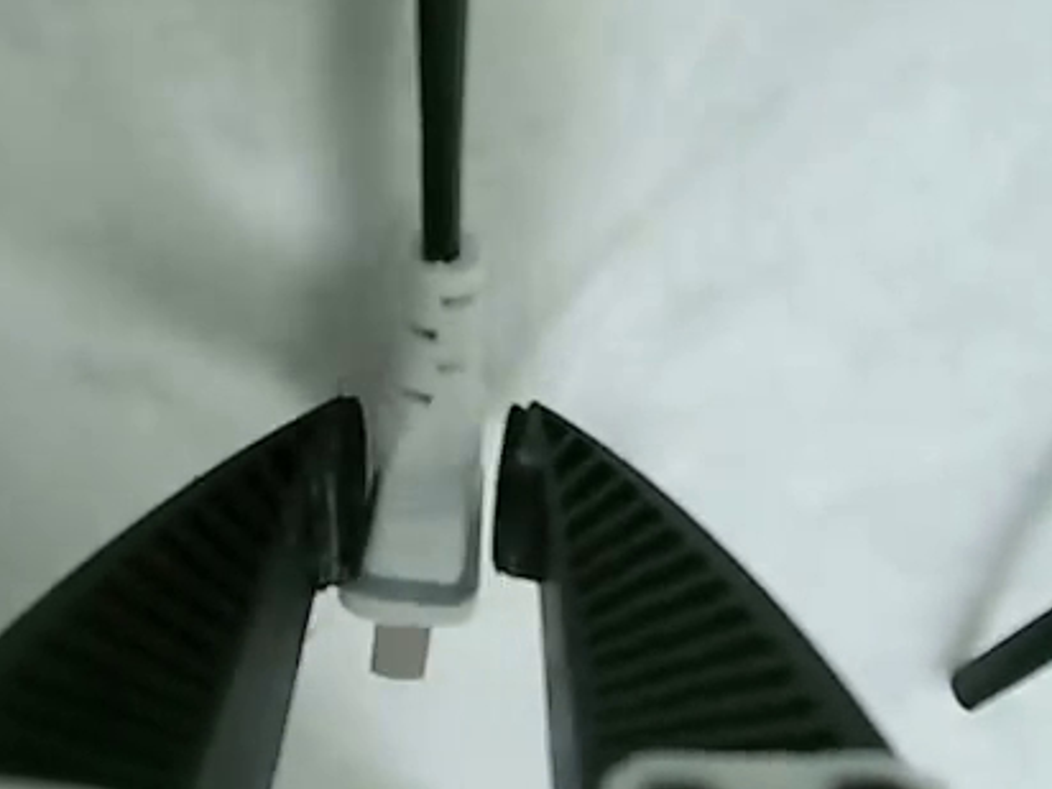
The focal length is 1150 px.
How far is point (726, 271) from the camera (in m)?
0.114
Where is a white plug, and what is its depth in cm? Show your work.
Position in the image: (414, 583)
Opposite edges: (375, 448), (480, 469)
Span in the image = sqrt((480 - 375)^2 + (469 - 448)^2) = 107 px
Physical span ≈ 1.2 cm
Depth = focal length * physical span / span in the image = 1150 * 1.2 / 107 = 12.9 cm
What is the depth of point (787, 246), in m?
0.112
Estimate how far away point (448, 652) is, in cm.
15.0
